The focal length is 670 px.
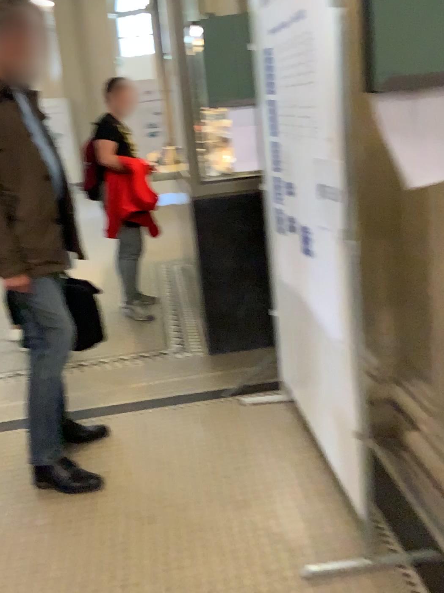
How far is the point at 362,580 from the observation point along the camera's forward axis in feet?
6.80

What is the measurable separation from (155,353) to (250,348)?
2.02 ft

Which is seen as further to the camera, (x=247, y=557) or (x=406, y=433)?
(x=406, y=433)

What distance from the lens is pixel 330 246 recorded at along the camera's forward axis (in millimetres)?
2051

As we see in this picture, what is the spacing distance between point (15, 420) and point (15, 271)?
1074mm

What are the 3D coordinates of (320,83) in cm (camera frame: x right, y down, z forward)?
(28, -59, 186)

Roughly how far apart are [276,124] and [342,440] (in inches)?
47.2

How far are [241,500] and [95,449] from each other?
2.60 feet

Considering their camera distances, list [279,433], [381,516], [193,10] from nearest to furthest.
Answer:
[381,516] → [279,433] → [193,10]

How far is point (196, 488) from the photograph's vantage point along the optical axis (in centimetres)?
265

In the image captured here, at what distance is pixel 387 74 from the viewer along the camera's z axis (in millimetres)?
1173

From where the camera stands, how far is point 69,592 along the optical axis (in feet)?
7.01

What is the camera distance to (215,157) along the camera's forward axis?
3656 millimetres

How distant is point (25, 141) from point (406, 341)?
5.56 feet

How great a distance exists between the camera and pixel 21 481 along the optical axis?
9.26 ft

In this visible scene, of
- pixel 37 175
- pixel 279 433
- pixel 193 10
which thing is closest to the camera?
pixel 37 175

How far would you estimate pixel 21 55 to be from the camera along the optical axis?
8.27ft

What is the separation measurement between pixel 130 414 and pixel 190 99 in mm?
1687

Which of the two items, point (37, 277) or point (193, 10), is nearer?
point (37, 277)

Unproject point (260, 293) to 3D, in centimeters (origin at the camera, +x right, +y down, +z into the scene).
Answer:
(22, -2, 392)

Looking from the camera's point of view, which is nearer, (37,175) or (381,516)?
(381,516)

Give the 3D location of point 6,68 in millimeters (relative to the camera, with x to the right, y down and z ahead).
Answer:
(-827, -875, 2528)

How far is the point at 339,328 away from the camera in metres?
2.14
